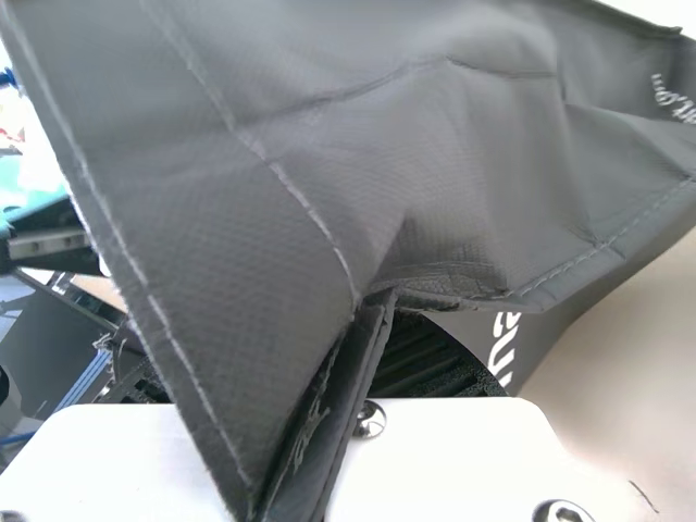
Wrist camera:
**Give me the depth of the surface at (643,429). (Unit: centimeters)**
30.4

**Is the surface at (612,446) nearer the camera than the surface at (33,359), or is it the reverse?**
surface at (612,446)

**What's the range from the camera to the surface at (674,371), in centimeters?**
31.0

**Estimate how far from the lens the surface at (596,376) is. (Unit: centimeters)**
35.2

